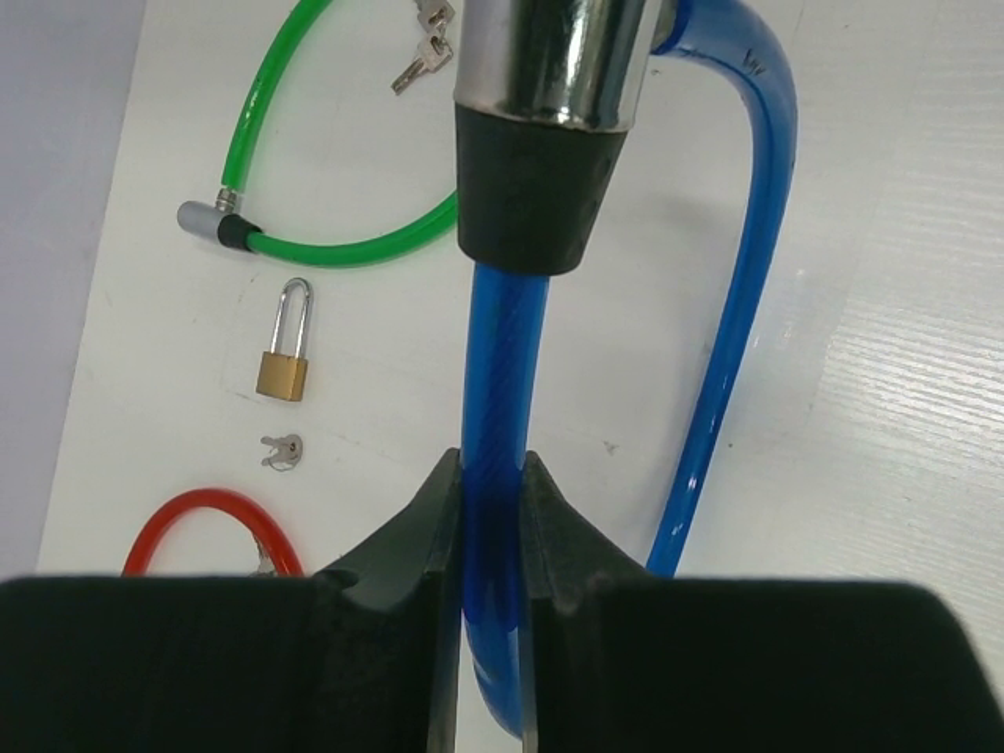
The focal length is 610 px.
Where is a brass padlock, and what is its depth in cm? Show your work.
Pixel: (284, 372)
Endpoints: (278, 397), (299, 278)
Apparent size = √((299 - 278)² + (397 - 278)²) = 121 px
True size ≈ 7.4 cm
Distance from the camera = focal length · true size / apparent size = 610 · 7.4 / 121 = 37.3 cm
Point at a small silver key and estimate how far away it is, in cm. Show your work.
Pixel: (433, 54)
Endpoints: (394, 92), (445, 41)
Apparent size = √((445 - 394)² + (92 - 41)²) = 72 px
True size ≈ 3.9 cm
Distance from the camera = focal length · true size / apparent size = 610 · 3.9 / 72 = 33.0 cm
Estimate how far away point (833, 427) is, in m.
0.241
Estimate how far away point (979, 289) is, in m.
0.222
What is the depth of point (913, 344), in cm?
23.0
